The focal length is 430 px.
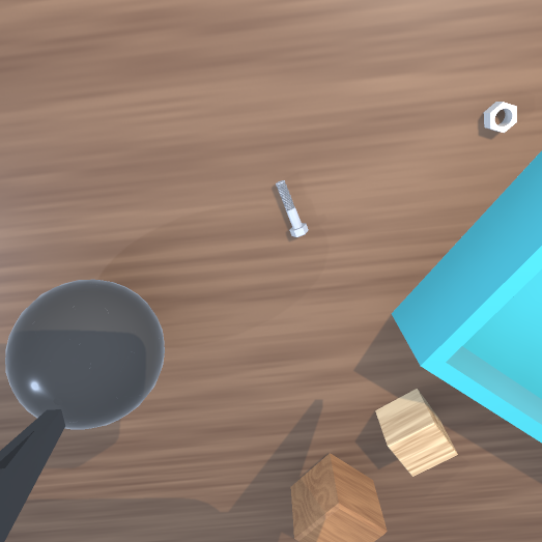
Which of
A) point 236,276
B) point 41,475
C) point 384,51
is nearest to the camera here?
point 384,51

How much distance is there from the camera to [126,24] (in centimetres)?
14.6

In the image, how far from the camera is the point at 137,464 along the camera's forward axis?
23.0 cm

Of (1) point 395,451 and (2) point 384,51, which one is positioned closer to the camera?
(2) point 384,51

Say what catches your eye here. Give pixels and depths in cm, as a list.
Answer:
- ball (85, 352): 14.0 cm
- nut (506, 121): 15.9 cm
- block (415, 433): 19.2 cm
- bolt (291, 210): 16.9 cm
- cube (336, 509): 20.0 cm

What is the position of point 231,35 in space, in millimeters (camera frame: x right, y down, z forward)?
(-14, -82, 148)

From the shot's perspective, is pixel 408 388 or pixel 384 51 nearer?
pixel 384 51

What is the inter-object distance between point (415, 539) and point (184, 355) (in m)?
0.183

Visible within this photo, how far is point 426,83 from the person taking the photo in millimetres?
155

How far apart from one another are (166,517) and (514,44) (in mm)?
283

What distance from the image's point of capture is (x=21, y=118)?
158 mm

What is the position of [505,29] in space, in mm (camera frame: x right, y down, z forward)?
(82, -84, 149)

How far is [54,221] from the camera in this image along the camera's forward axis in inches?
6.85

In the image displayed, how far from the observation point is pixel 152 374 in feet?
0.523

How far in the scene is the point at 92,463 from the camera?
22.9 cm

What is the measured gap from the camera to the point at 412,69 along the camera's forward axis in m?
0.154

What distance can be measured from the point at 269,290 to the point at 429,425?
0.093 m

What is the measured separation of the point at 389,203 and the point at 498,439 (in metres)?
0.146
